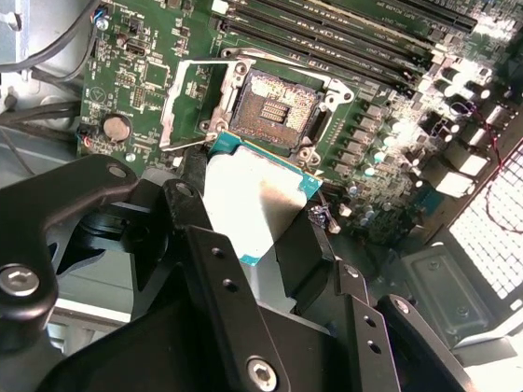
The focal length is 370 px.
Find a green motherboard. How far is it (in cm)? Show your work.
Location: (364, 88)
Opposite edges: (82, 119), (508, 119)
Size in pixels = 508 - 82 = 426 px
Real size ≈ 31.9 cm
Distance from the camera = focal length * real size / size in pixels = 370 * 31.9 / 426 = 27.7 cm
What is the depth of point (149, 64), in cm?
26.5
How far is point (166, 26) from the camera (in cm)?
25.0
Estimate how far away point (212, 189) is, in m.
0.14
